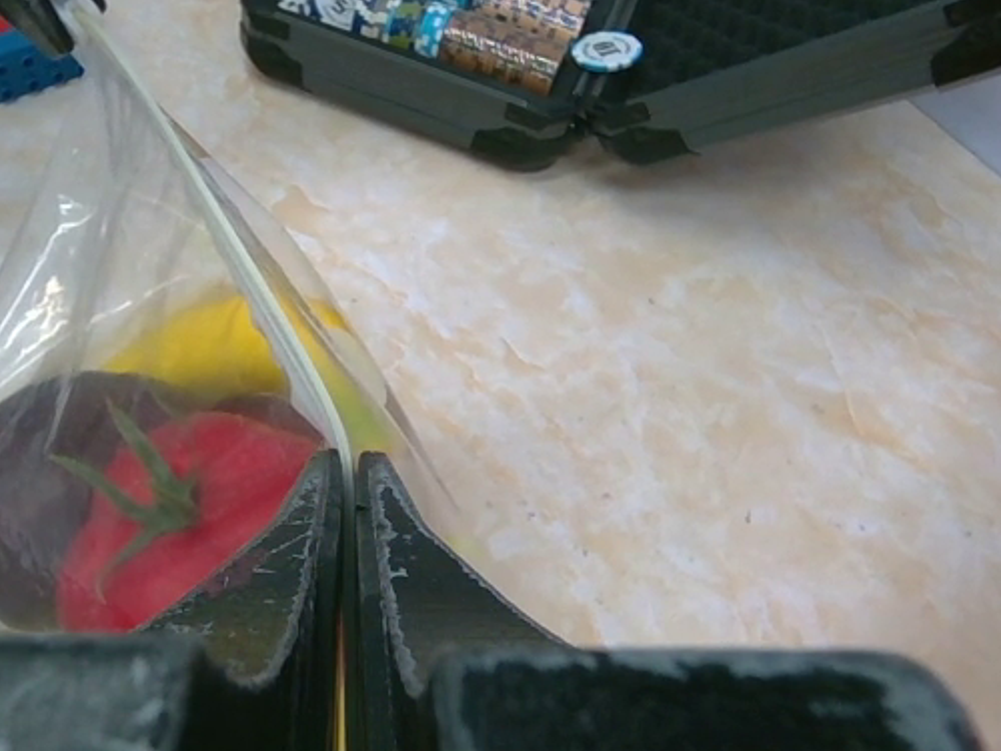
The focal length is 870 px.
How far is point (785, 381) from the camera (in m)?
0.454
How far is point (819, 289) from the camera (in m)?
0.499
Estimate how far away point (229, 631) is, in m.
0.076
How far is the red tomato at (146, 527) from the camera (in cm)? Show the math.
Actual span ≈ 6.9 cm
Edge pixels: (58, 608), (263, 423)
Span in the image = √((263 − 58)² + (608 − 423)²) = 276 px
Depth = focal length × actual span / span in the image = 870 × 6.9 / 276 = 21.8 cm
